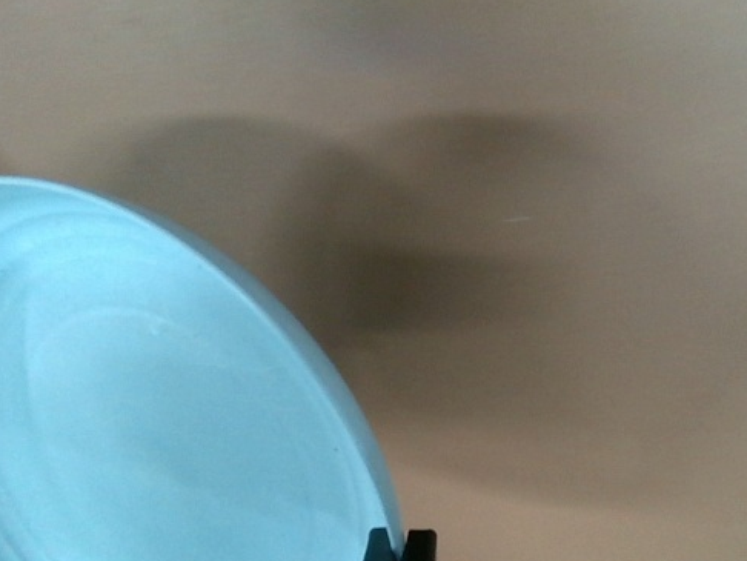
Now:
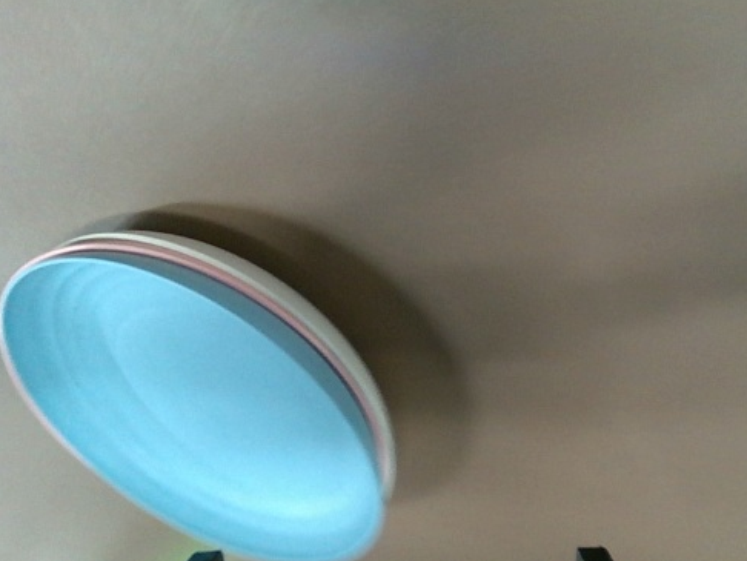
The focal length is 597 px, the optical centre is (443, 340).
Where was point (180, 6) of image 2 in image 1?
out of view
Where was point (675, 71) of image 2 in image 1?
[137, 70]
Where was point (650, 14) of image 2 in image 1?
[114, 28]
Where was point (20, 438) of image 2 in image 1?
out of view
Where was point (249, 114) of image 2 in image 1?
out of view
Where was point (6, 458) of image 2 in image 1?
out of view
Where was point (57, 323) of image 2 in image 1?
out of view
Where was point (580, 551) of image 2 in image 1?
on the gripper
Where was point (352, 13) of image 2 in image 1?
out of view
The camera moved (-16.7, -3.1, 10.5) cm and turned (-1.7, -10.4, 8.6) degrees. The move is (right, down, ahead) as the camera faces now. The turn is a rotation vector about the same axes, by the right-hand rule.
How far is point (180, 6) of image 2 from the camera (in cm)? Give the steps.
Same point in image 1: out of view, so can't triangulate
Estimated depth ~ 20.2 cm
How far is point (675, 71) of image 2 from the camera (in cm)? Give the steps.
Same point in image 1: (137, 70)
Lens distortion: small
Without the rotation = (137, 70) rotated by (1.7, 10.4, -8.6) degrees = (226, 108)
Shift in x = 226 - 675 = -449 px
Pixels from centre = 226 - 443 = -217 px
Depth = (focal length * move right - pixels from centre * move ahead) / shift = (597 * (-16.7) - (-217) * 10.5) / (-449) = (-9969.9 - (-2278.5)) / (-449) = -7691.4 / (-449) = 17.1 cm
